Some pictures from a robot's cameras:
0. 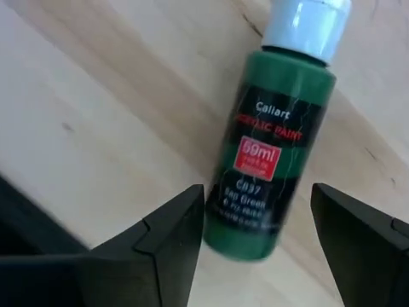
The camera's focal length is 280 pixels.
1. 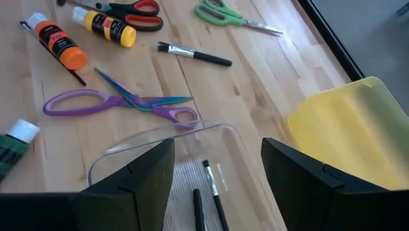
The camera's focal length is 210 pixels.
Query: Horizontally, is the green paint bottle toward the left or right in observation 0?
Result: Right.
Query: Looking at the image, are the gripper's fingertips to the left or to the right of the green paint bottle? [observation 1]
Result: Right.
